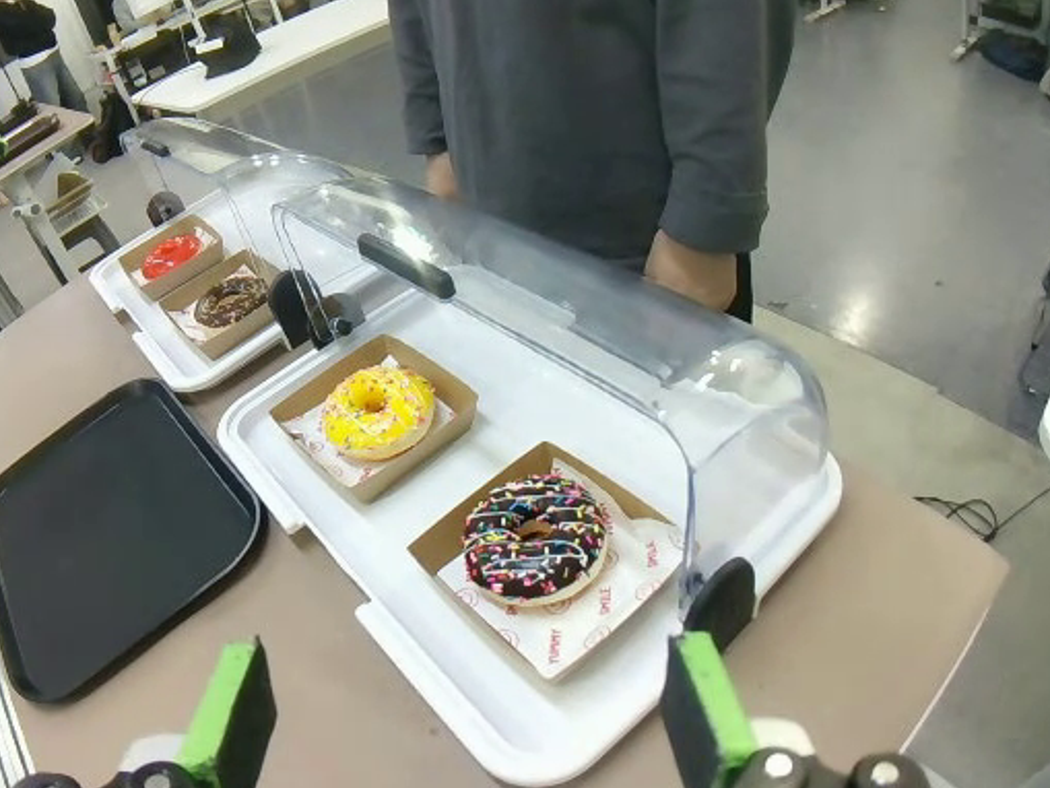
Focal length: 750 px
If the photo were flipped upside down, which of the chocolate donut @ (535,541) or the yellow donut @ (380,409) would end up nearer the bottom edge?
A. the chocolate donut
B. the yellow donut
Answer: B
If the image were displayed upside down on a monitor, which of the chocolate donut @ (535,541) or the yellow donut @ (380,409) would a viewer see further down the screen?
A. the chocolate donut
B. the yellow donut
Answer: B
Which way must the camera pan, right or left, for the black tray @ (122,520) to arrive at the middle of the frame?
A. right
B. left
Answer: B
